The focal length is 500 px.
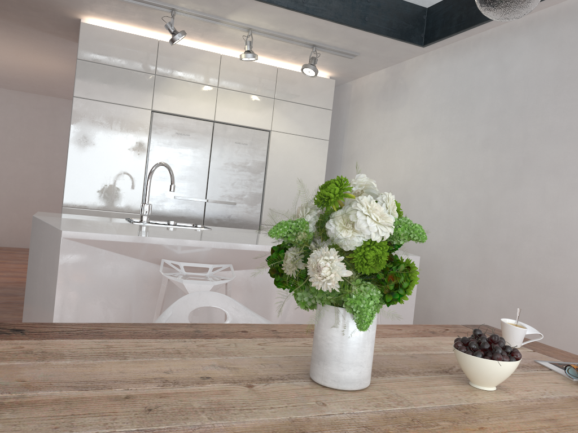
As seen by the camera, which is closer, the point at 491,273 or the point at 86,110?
the point at 491,273

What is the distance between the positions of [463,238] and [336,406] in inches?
115

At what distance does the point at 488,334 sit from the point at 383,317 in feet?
4.83

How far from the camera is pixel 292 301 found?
297cm

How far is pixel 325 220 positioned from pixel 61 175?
8331mm

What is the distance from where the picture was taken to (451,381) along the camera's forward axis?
1.15 metres

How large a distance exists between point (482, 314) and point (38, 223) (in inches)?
110

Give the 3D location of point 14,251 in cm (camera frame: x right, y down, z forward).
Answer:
(-421, 53, 767)

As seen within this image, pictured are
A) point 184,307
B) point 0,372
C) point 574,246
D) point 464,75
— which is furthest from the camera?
point 464,75

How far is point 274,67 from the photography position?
4.81m

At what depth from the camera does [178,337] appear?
1.28 meters

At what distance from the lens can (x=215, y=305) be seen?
2.07 meters

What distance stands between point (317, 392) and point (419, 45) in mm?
3598

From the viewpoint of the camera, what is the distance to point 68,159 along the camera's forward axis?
163 inches

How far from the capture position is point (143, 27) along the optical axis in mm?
4287

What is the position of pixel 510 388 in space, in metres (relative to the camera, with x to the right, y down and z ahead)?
(0.51, 0.39, 1.14)

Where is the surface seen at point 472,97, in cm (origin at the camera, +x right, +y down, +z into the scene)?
(134, -86, 364)

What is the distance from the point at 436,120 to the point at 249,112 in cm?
173

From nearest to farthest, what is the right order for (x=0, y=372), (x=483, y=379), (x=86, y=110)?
1. (x=0, y=372)
2. (x=483, y=379)
3. (x=86, y=110)

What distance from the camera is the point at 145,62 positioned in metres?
4.34

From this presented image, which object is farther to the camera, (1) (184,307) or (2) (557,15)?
(2) (557,15)

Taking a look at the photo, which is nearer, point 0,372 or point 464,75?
point 0,372

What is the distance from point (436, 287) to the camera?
150 inches
